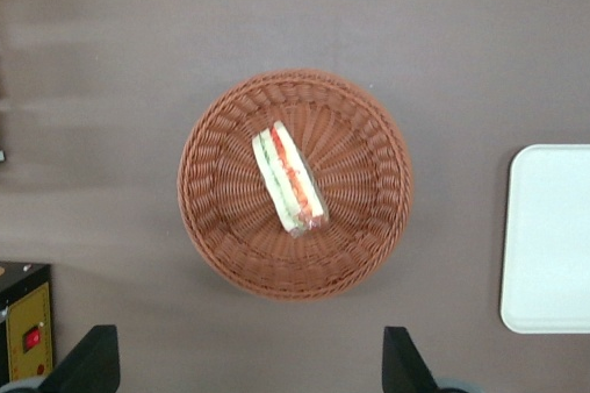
Pick the bigger one in real life: the sandwich at (301, 208) or the basket at (347, 136).
A) the basket B) the sandwich
Answer:
A) the basket
Up or down: where is the sandwich at (301, 208) in the image relative to the basket at (347, 136)?
A) up B) down
Answer:
B) down
